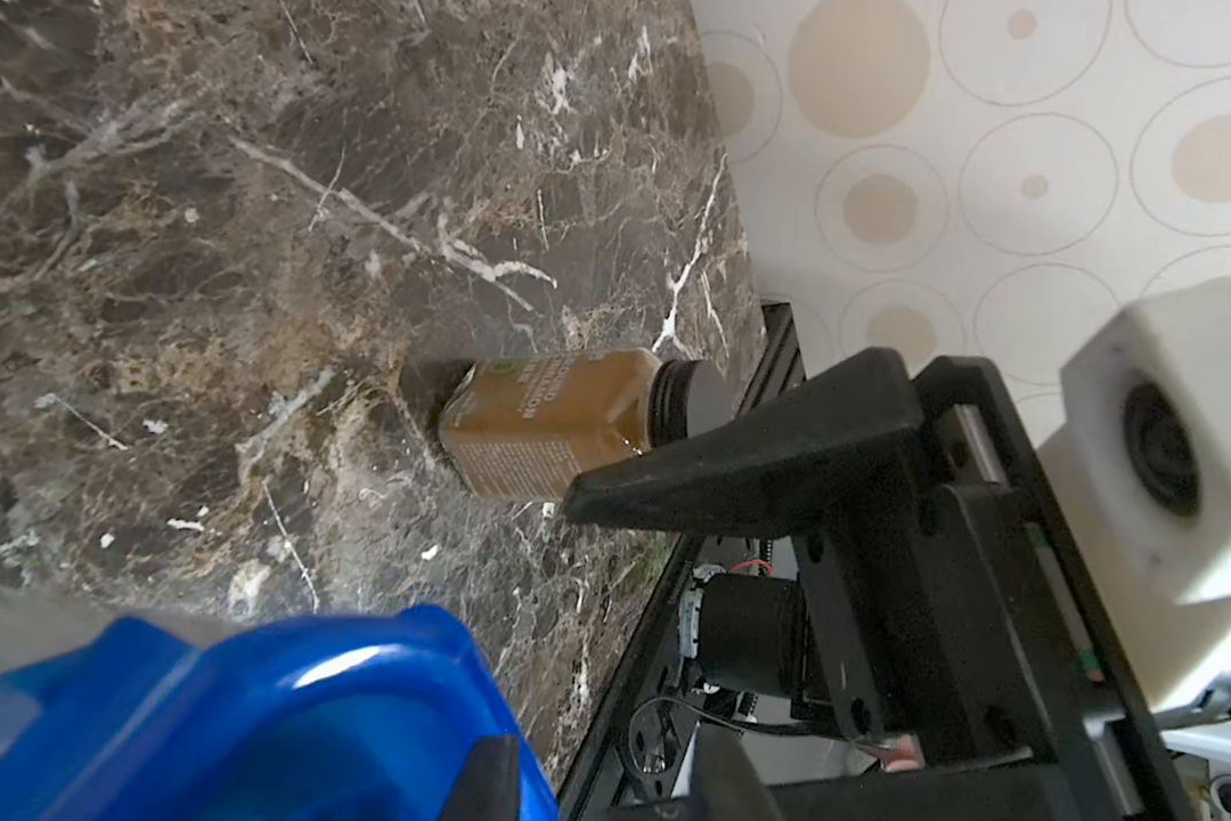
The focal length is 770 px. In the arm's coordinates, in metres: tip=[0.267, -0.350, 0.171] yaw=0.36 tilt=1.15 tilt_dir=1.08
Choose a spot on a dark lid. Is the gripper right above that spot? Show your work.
Dark lid: pixel (695, 401)
Spot straight below the gripper: (9, 645)
Offset right in the picture ≈ 0.149 m
Offset up in the picture ≈ 0.059 m
Picture right, in the arm's axes = (cos(yaw), sin(yaw)) = (cos(0.36), sin(0.36)) = (0.936, 0.352)
Picture up, in the arm's axes = (-sin(yaw), cos(yaw)) = (-0.352, 0.936)
Move = offset right * picture right + offset up * picture up = 0.149 * (0.936, 0.352) + 0.059 * (-0.352, 0.936) = (0.119, 0.108) m
Goal = tip + move = (0.267, -0.350) + (0.119, 0.108) = (0.386, -0.242) m
Length of the move = sqrt(0.119^2 + 0.108^2) = 0.161 m
Lined up (within 0.02 m)? 0.161 >= 0.02, so no
